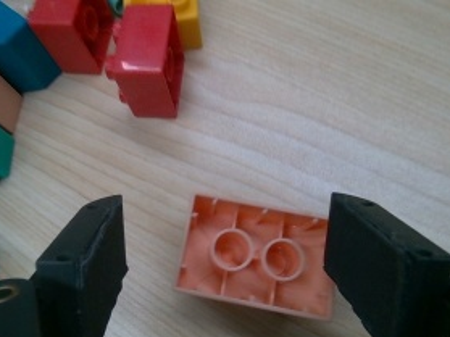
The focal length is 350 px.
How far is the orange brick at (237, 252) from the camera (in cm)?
10.8
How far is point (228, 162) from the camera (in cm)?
14.3
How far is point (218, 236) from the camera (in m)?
0.111
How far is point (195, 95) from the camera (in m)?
0.154
